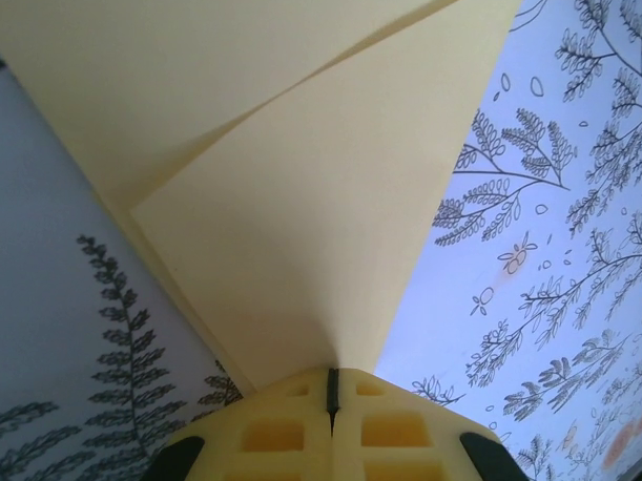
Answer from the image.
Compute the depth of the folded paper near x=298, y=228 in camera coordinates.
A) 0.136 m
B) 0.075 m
B)
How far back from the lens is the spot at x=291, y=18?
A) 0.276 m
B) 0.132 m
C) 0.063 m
C)
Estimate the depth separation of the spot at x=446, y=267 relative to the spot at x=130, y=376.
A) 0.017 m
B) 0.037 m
B)
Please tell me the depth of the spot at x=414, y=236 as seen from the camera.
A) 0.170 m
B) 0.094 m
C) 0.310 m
B)
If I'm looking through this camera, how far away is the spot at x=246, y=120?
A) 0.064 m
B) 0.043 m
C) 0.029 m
A)
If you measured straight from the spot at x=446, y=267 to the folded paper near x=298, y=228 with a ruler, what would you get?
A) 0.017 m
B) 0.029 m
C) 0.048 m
C)
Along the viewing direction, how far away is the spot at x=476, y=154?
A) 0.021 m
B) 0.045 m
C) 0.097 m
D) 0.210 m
C)
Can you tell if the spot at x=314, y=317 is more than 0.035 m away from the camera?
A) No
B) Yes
B)
